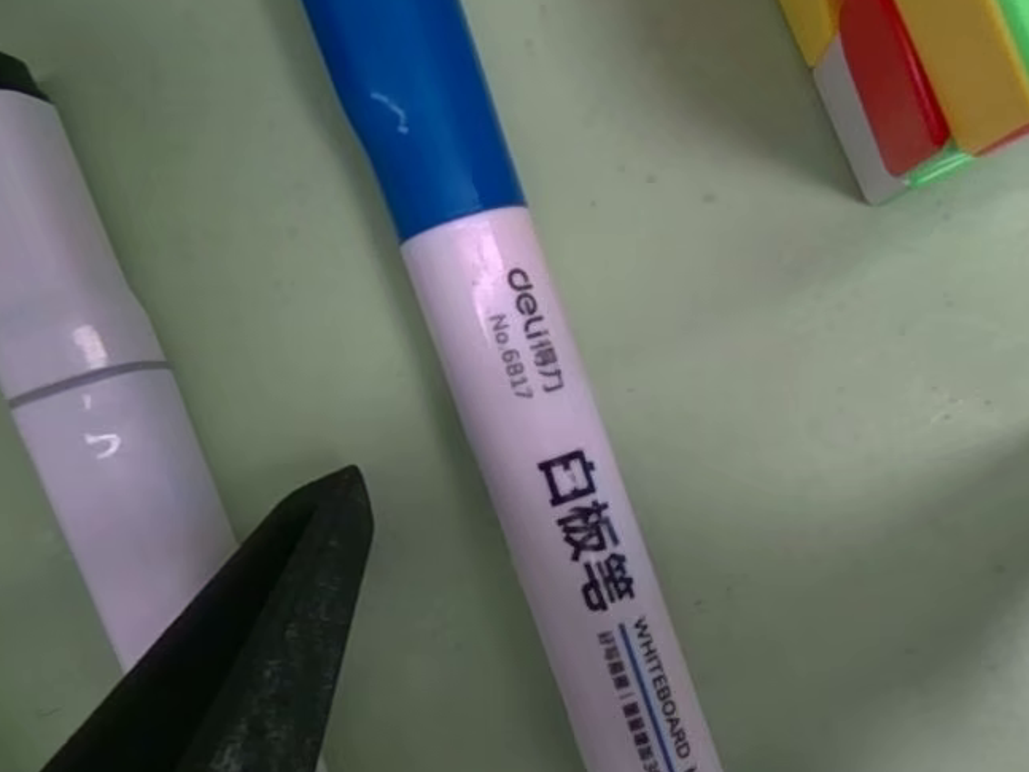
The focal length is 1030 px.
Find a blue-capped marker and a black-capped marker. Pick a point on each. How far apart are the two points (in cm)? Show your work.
Blue-capped marker: at (549, 513), depth ≈ 11.9 cm
Black-capped marker: at (80, 384), depth ≈ 11.5 cm
Offset in the image plane ≈ 5.5 cm
Depth offset = 11.9 − 11.5 = 0.4 cm
Straight-line distance = √(offset in the image plane² + depth offset²) = √(5.5² + 0.4²) = 5.5 cm
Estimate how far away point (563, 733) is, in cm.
14.1
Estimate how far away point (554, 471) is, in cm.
11.8
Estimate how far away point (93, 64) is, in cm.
12.3
